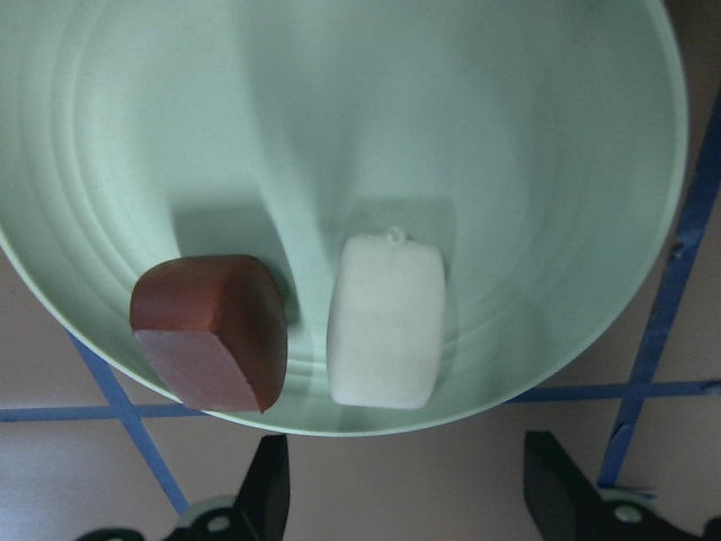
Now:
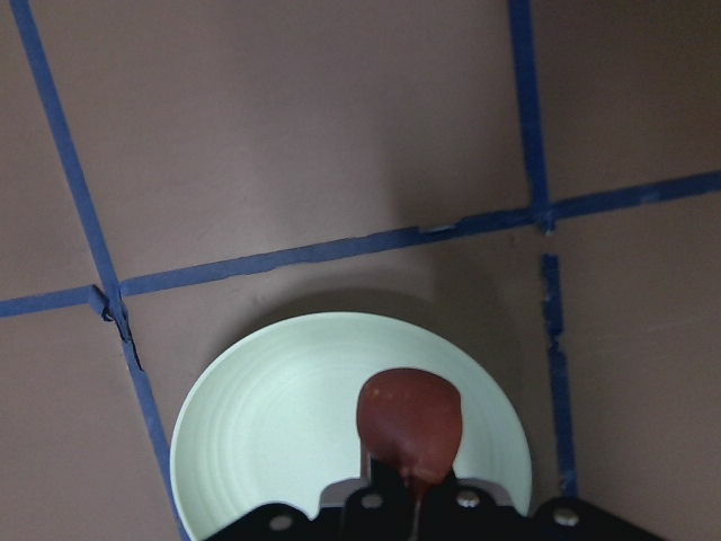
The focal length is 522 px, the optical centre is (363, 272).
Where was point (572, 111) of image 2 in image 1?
out of view
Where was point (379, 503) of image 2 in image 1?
on the gripper
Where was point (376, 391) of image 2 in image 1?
moved
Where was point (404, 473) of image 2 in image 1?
on the gripper
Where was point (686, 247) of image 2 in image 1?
out of view
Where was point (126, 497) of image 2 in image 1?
out of view
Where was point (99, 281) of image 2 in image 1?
out of view
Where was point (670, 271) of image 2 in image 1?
out of view
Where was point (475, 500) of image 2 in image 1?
on the gripper
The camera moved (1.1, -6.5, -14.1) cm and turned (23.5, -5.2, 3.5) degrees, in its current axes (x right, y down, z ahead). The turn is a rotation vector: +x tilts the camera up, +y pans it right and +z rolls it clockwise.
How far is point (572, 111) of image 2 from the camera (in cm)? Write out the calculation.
Same point in image 1: out of view, so can't triangulate
Depth ≈ 25.2 cm
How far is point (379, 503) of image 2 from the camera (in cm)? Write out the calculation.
Same point in image 1: it moves with the camera, so can't triangulate
Depth ≈ 11.3 cm
